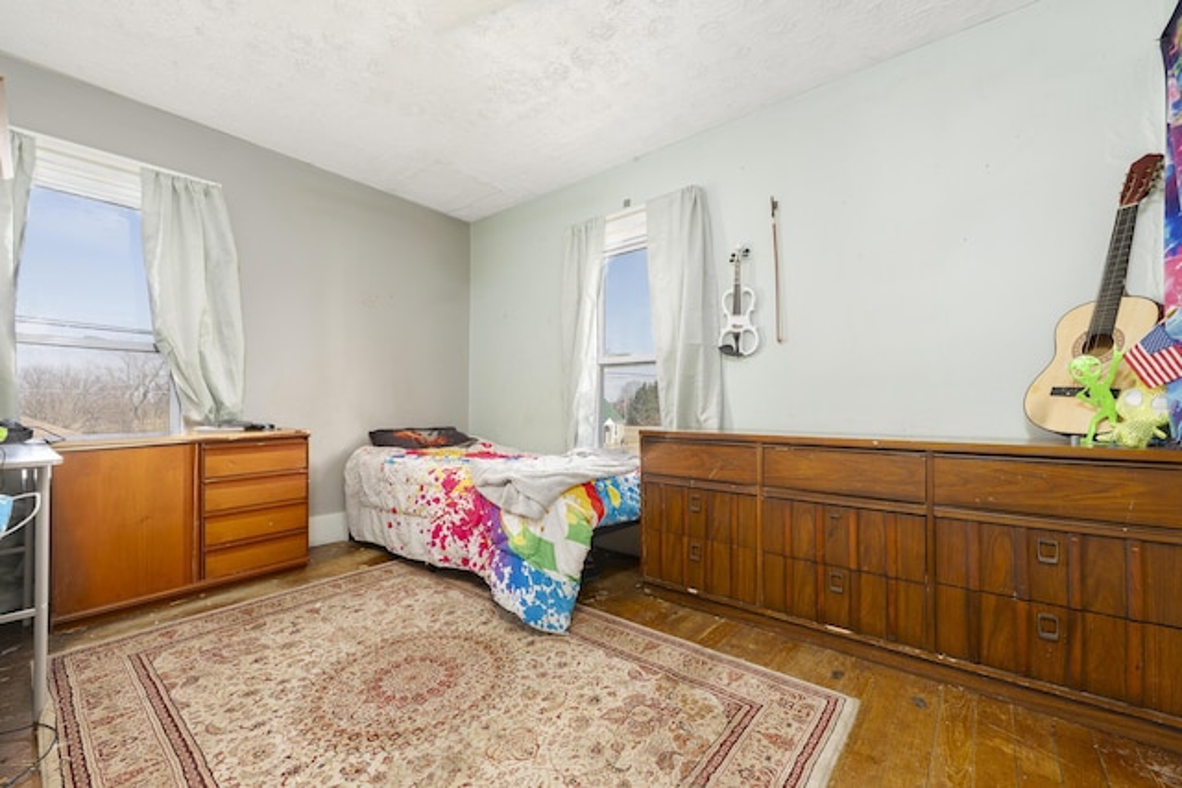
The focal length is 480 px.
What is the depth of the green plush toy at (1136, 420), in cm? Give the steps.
Edge pixels: (1097, 431), (1169, 431)
Actual span ≈ 22.4 cm
Span in the image = 1169 − 1097 = 72 px
Depth = focal length × actual span ÷ span in the image = 480 × 22.4 ÷ 72 = 149.3 cm
